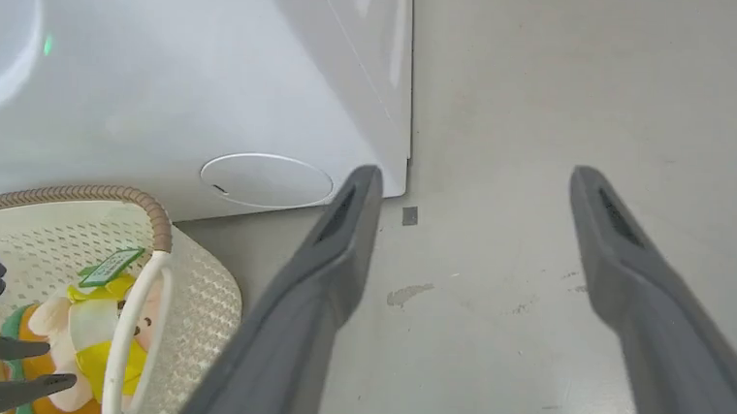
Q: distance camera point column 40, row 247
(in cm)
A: Estimated at 53.9 centimeters.
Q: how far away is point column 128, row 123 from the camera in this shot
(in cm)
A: It's roughly 37.9 centimeters from the lens.
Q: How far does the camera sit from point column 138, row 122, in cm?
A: It's 37.5 centimeters away.
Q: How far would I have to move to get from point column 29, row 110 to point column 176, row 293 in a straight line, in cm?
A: About 16.5 centimeters, straight-line.
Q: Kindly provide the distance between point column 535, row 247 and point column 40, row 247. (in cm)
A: approx 49.1 centimeters
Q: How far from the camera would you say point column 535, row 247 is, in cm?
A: Roughly 44.3 centimeters from the viewpoint.
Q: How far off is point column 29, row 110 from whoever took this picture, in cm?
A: Roughly 37.1 centimeters.
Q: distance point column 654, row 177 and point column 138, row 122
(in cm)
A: Roughly 44.8 centimeters in a straight line.
